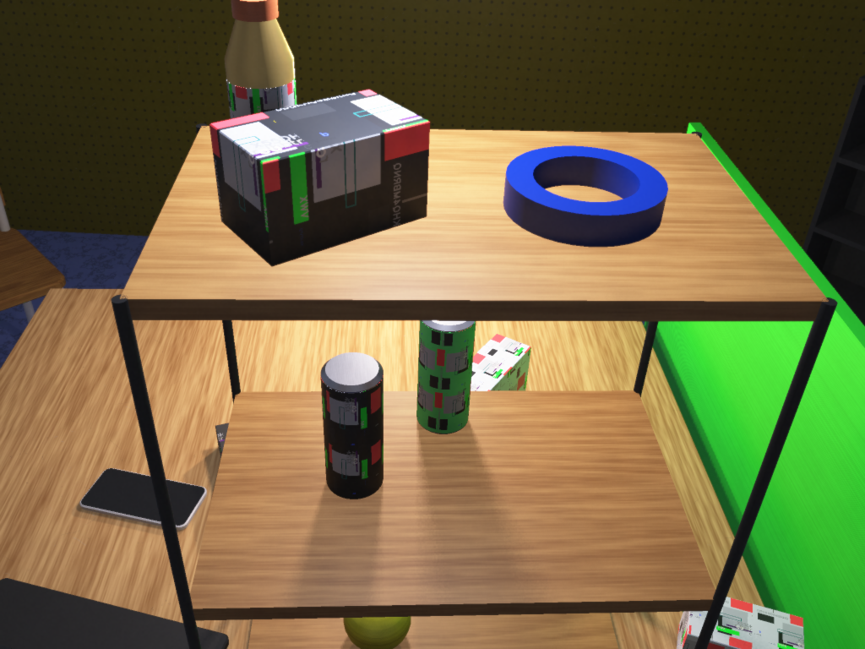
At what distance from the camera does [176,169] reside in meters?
3.317

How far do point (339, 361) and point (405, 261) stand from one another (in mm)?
196

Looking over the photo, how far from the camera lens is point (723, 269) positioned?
54.2 cm

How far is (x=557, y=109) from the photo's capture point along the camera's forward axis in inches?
122.55

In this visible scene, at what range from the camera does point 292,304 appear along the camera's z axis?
1.630 feet

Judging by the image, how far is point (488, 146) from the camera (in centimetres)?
69.3

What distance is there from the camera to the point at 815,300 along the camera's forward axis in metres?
0.514

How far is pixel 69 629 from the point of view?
972mm

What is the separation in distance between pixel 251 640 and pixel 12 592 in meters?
0.307

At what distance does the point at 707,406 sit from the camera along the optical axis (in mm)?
1363

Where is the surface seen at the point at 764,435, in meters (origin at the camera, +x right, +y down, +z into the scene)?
(0.462, 0.154, 1.155)

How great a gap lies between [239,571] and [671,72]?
9.124 feet

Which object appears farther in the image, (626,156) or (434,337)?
(434,337)

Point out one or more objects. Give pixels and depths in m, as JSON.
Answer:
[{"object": "phone", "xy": [139, 498], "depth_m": 1.147}]

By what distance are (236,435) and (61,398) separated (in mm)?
641

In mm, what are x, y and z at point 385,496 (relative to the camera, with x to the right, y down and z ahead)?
(-43, 158, 762)

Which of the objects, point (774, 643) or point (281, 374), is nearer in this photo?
point (774, 643)

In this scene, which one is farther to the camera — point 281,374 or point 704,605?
point 281,374
